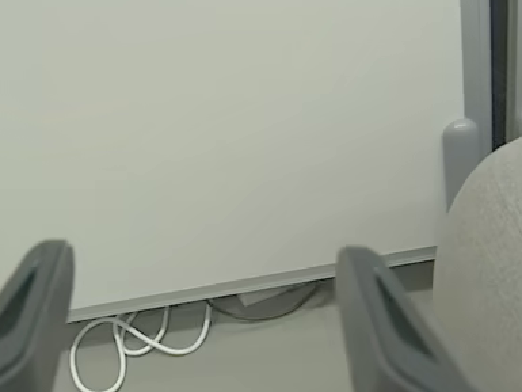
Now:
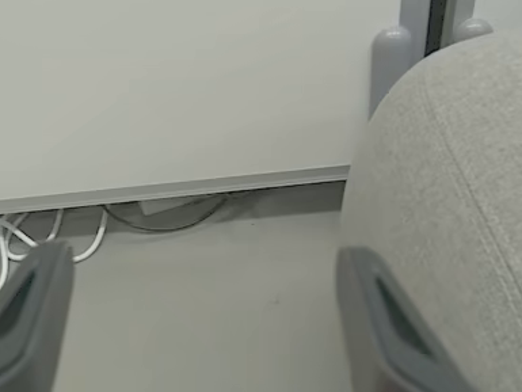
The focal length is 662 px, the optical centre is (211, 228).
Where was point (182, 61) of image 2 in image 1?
[271, 168]
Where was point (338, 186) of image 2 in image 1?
[423, 268]
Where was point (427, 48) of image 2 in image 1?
[494, 138]
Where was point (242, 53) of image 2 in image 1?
[323, 156]
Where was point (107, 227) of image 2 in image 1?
[212, 319]
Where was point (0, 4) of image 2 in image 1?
[114, 135]
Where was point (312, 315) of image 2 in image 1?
hidden
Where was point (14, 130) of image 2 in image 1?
[127, 240]
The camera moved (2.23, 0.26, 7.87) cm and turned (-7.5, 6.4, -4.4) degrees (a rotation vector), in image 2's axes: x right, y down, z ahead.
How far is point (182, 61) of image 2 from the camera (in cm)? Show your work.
In image 1: (271, 168)
Lens distortion: small
With the camera's turn undone = (271, 168) rotated by (7.5, -6.4, 4.4) degrees = (205, 82)
Shift in x = 205 - 182 = 23 px
Pixels from centre = 205 - 211 = -6 px
Depth = (focal length * move right - pixels from centre * move ahead) / shift = (662 * 2.23 - (-6) * 7.87) / 23 = (1476.26 - (-47.22)) / 23 = 1523.48 / 23 = 66.2 cm
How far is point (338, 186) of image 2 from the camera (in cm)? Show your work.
In image 1: (423, 268)
Lens distortion: small
With the camera's turn undone = (423, 268) rotated by (7.5, -6.4, 4.4) degrees = (344, 194)
Shift in y = 194 - 186 = 8 px, too small to triangulate
Depth ~ 86.5 cm
